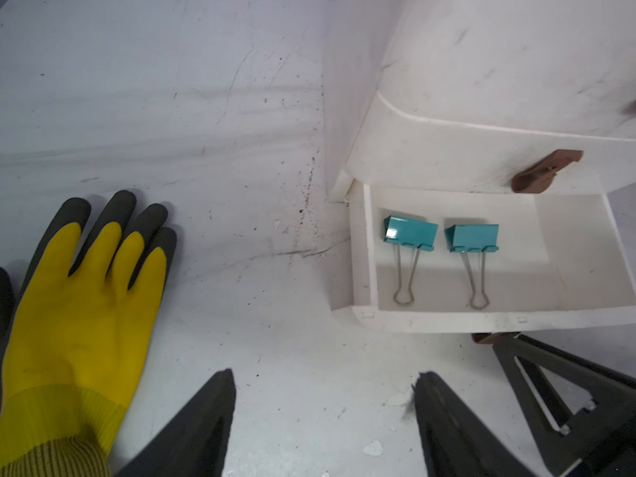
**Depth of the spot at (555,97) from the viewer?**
125 mm from the camera.

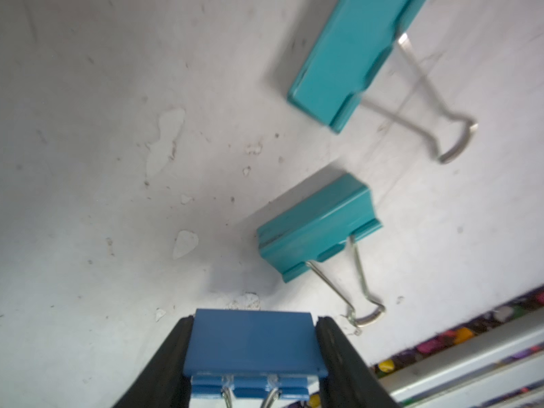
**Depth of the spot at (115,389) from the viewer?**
144 mm from the camera.

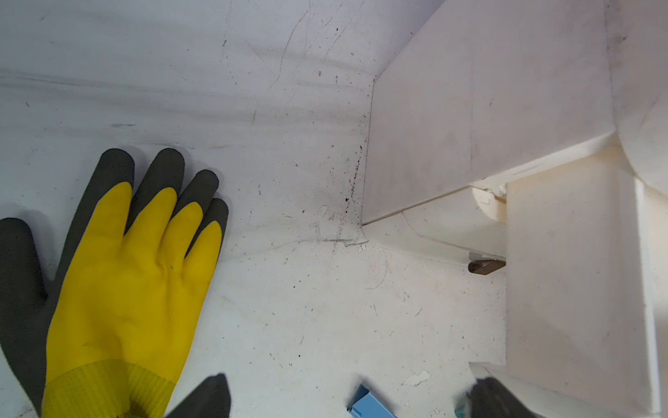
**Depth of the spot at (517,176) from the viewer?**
168 mm from the camera.

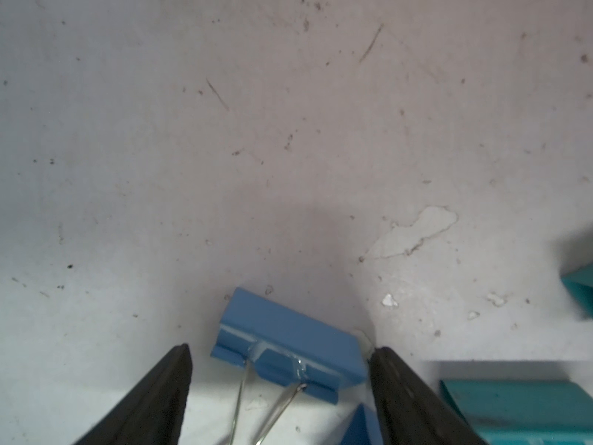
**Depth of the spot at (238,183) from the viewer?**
92 mm from the camera.

